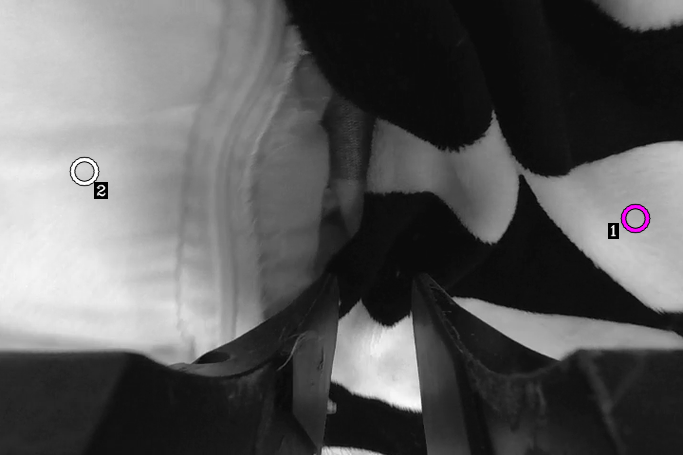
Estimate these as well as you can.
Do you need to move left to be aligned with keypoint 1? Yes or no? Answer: No.
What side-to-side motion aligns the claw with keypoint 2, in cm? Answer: 8 cm left.
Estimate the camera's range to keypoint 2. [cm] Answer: 12 cm.
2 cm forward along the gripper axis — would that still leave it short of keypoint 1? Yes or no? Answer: No.
